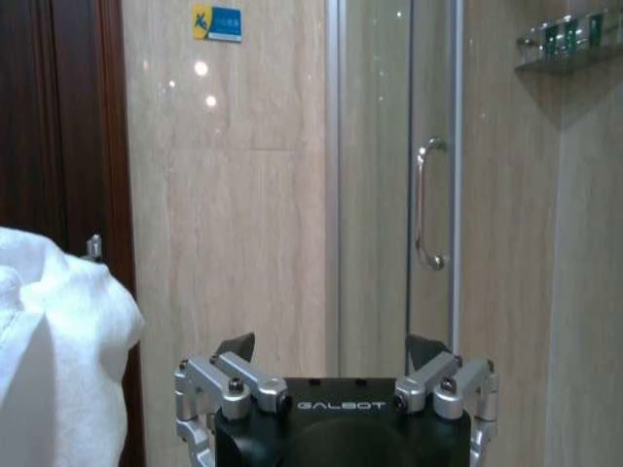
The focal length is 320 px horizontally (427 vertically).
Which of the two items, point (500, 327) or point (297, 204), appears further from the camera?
point (500, 327)

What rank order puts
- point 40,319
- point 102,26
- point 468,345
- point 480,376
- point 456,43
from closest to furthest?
point 480,376, point 40,319, point 456,43, point 102,26, point 468,345

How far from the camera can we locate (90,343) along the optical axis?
309 millimetres

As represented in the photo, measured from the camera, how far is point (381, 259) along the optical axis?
935 millimetres

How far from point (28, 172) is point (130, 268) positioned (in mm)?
337

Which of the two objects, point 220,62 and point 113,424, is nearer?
point 113,424

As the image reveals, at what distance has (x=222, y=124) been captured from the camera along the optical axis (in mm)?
816

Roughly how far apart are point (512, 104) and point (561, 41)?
0.181 metres

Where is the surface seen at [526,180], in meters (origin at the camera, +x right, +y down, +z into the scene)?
(0.698, -0.145, 1.057)

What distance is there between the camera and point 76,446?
0.972 ft

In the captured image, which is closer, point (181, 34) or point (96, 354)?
point (96, 354)

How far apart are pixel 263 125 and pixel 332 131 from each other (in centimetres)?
18.6

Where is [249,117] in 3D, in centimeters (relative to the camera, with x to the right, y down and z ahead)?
(-17.6, -23.9, 83.0)

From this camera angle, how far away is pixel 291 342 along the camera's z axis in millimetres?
892

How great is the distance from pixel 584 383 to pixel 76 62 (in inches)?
64.64

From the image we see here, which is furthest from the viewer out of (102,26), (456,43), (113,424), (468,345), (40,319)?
(468,345)

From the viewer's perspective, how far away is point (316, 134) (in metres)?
0.875

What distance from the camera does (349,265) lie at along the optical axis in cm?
89.3

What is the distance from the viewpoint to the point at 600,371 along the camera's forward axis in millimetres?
976

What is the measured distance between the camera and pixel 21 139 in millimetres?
795

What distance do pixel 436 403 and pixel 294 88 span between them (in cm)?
81.7

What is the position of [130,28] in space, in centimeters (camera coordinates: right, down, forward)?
(-44.7, -37.8, 75.6)

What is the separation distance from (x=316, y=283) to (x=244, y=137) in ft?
1.168
